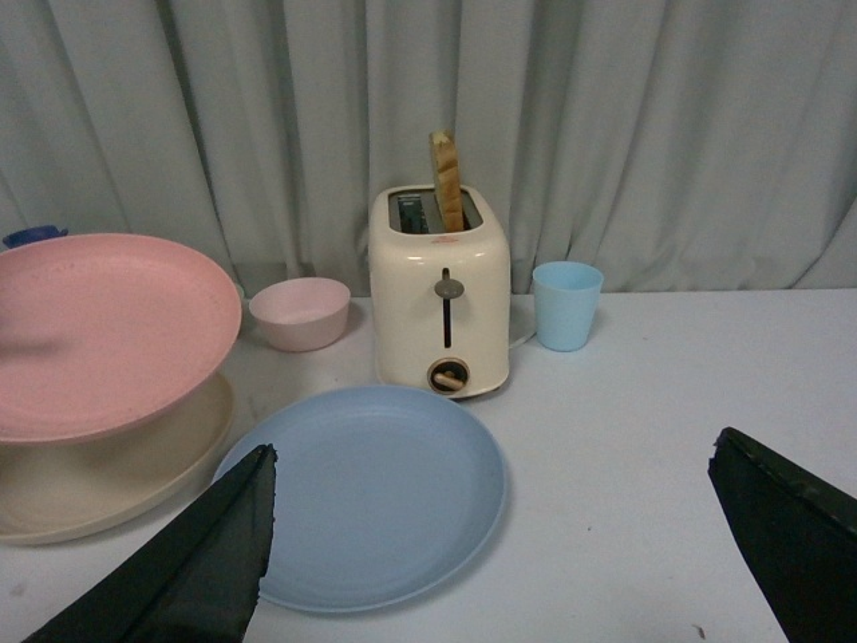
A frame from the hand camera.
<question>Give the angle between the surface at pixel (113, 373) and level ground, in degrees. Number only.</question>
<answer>15</answer>
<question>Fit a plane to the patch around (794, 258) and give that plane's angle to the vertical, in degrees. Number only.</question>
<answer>11</answer>
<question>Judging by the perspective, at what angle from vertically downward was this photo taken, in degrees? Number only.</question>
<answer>60</answer>
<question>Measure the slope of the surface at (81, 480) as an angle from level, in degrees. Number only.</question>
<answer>1</answer>
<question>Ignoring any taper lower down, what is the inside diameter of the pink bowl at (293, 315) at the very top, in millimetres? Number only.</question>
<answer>108</answer>
